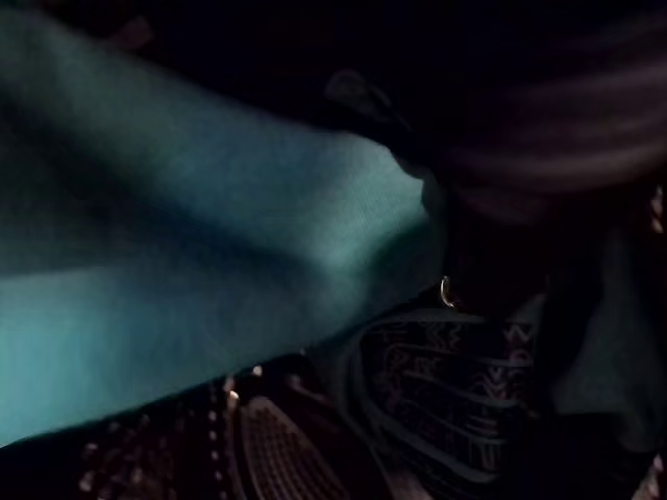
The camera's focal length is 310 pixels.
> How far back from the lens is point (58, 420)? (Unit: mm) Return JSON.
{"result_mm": 85}
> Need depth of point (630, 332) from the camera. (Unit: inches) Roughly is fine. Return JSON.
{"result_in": 4}
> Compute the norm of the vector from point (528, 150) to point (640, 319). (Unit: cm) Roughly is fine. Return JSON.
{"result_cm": 7}
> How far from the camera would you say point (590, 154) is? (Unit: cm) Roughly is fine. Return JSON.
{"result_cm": 6}
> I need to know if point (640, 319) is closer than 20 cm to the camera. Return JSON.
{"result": true}
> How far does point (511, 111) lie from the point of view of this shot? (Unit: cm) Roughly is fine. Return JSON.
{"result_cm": 6}
